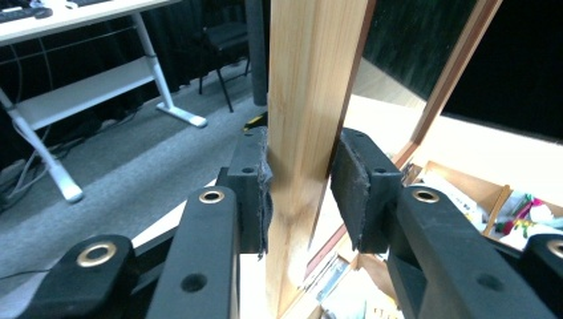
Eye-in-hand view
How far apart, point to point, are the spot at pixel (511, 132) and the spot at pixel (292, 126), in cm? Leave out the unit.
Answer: 49.9
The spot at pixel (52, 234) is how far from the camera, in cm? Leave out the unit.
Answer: 122.8
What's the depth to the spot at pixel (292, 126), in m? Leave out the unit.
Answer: 0.082
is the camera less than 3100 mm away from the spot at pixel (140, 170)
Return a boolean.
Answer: True
